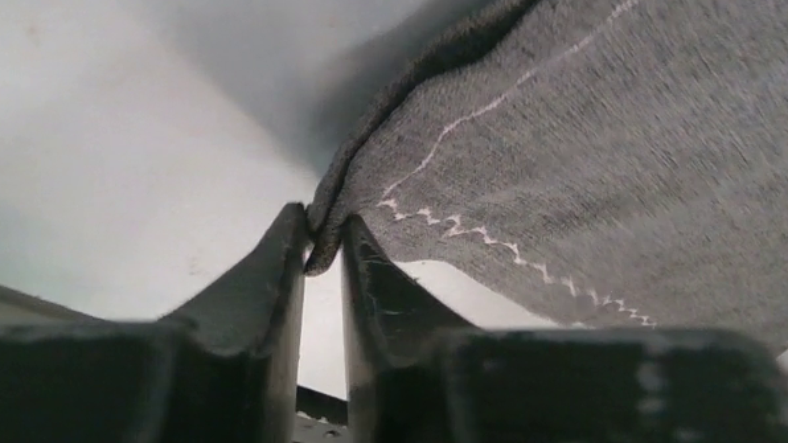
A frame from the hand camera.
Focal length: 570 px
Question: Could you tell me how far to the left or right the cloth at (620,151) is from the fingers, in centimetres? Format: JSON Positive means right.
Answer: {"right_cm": 8.7}

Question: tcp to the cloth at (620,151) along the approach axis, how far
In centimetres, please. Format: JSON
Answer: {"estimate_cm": 2.5}

